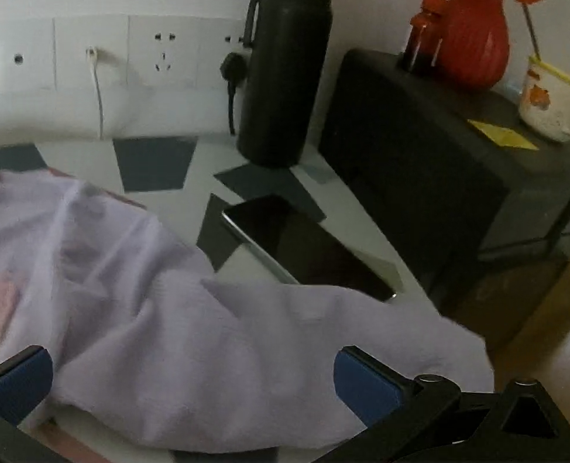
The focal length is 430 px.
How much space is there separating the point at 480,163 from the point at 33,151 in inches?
19.42

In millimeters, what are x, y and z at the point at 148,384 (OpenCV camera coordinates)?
(-78, 91, 238)

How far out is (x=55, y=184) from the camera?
1.310 ft

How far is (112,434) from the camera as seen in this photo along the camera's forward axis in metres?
0.230

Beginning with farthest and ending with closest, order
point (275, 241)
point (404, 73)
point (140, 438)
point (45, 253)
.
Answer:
point (404, 73), point (275, 241), point (45, 253), point (140, 438)

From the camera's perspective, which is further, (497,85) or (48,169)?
(497,85)

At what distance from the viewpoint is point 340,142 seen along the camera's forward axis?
56.8 cm

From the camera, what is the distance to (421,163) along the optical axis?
1.442 feet

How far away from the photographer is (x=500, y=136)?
0.406 metres

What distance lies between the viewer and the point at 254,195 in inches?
18.75

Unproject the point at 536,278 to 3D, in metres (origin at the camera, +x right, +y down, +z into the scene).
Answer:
(0.358, 0.061, 0.534)

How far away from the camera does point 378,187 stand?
19.78 inches

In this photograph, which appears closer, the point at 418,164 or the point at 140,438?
the point at 140,438

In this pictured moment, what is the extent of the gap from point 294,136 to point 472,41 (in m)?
0.270

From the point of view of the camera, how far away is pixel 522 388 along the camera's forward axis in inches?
3.13

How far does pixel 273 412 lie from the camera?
242 millimetres

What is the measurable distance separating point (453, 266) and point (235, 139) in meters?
0.326

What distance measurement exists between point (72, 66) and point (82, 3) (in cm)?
7.9

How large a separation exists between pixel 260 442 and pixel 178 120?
434 mm

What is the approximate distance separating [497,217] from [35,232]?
412 mm

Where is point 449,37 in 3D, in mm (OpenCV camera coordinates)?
(220, -242, 491)

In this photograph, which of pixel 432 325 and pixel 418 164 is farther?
pixel 418 164

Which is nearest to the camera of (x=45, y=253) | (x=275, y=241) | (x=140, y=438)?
(x=140, y=438)
